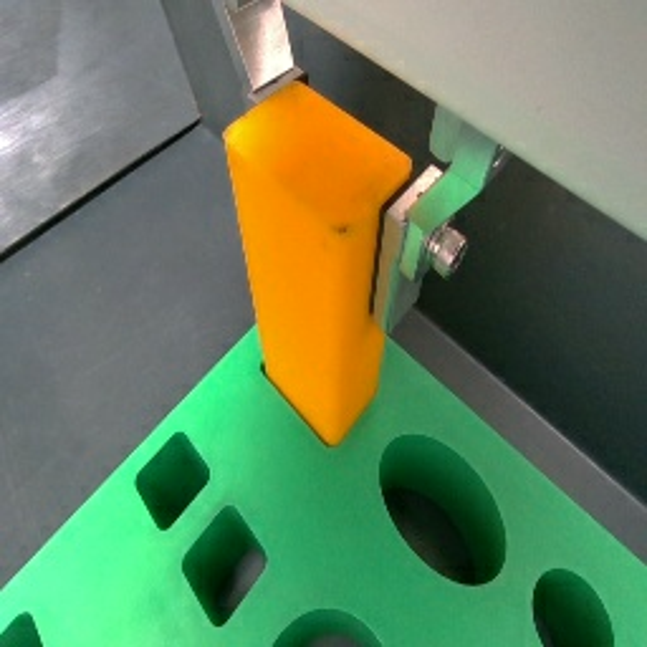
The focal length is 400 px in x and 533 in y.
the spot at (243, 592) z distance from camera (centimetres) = 19.7
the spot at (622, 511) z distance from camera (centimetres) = 20.2
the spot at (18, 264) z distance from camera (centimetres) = 32.9
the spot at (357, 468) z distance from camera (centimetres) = 18.1
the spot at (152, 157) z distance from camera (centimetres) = 38.8
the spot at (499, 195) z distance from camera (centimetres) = 21.5
